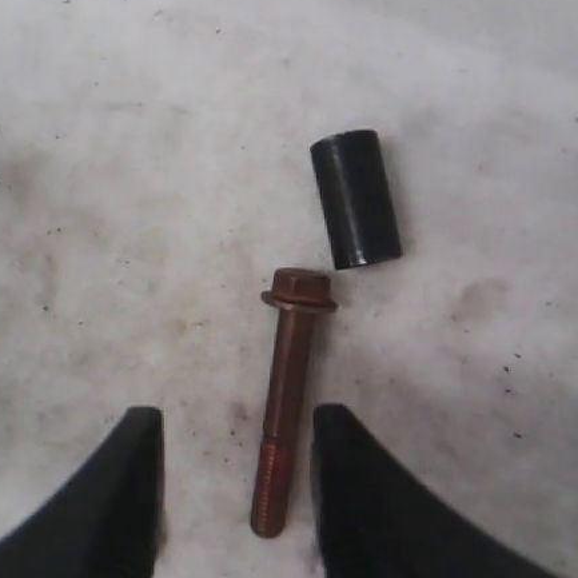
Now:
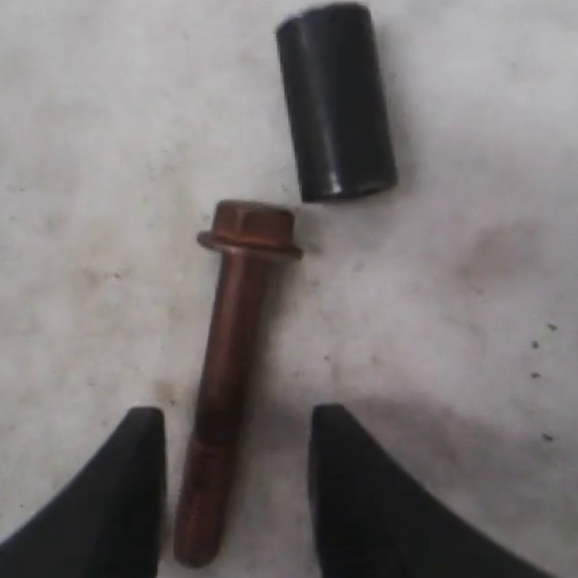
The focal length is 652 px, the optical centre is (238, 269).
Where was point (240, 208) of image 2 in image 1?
[292, 276]
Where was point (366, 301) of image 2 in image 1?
[384, 338]
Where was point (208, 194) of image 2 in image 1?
[265, 262]
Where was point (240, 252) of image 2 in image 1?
[293, 308]
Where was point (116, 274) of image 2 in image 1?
[198, 322]
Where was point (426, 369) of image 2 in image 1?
[429, 387]
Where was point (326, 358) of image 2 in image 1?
[357, 381]
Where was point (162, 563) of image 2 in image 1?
[240, 534]
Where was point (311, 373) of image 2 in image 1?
[345, 392]
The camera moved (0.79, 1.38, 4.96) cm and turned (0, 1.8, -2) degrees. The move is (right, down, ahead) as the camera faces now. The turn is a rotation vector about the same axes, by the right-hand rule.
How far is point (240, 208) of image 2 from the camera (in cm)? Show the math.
In image 1: (292, 276)
Lens distortion: small
Corrected for the turn = (292, 276) rotated by (0, -1.8, 2) degrees = (271, 278)
Shift in y = 278 - 208 = 70 px
Pixels from centre = 278 - 269 = 9 px
Depth = (focal length × move down - pixels from centre × move ahead) / shift = (652 × 1.38 - 9 × 4.96) / 70 = (899.76 - 44.64) / 70 = 855.12 / 70 = 12.2 cm
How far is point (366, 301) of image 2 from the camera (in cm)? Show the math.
In image 1: (384, 338)
Lens distortion: small
Corrected for the turn = (384, 338) rotated by (0, -1.8, 2) degrees = (360, 342)
Shift in y = 342 - 301 = 41 px
Pixels from centre = 342 - 269 = 73 px
Depth = (focal length × move down - pixels from centre × move ahead) / shift = (652 × 1.38 - 73 × 4.96) / 41 = (899.76 - 362.08) / 41 = 537.68 / 41 = 13.1 cm
